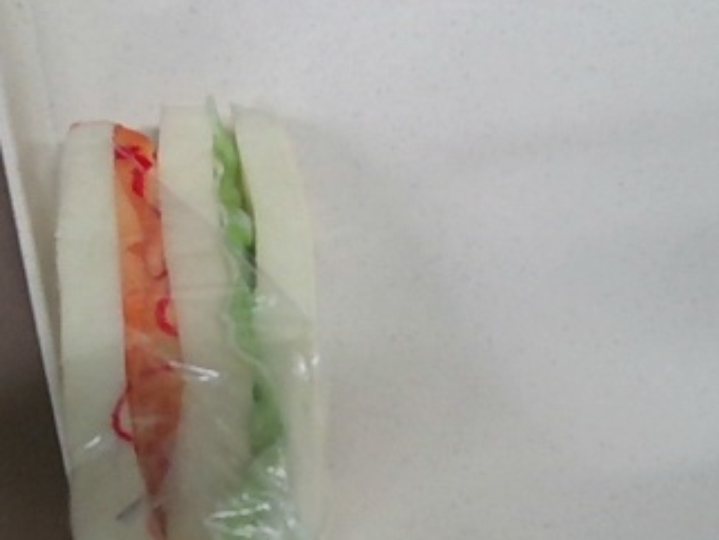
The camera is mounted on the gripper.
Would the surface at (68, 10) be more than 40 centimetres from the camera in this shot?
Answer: No
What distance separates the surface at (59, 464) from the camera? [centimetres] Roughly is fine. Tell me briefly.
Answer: In this image, the depth of the surface at (59, 464) is roughly 22 centimetres.
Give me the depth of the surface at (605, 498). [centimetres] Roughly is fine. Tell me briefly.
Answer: The surface at (605, 498) appears at a camera distance of 23 centimetres.
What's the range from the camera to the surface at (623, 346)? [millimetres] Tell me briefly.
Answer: The range from the camera to the surface at (623, 346) is 230 millimetres.
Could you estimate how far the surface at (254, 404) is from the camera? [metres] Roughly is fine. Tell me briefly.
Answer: In this image, the depth of the surface at (254, 404) is roughly 0.13 metres.
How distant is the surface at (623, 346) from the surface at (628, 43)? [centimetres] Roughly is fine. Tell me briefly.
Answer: Measured in 3D, the distance from the surface at (628, 43) to the surface at (623, 346) is 8 centimetres.
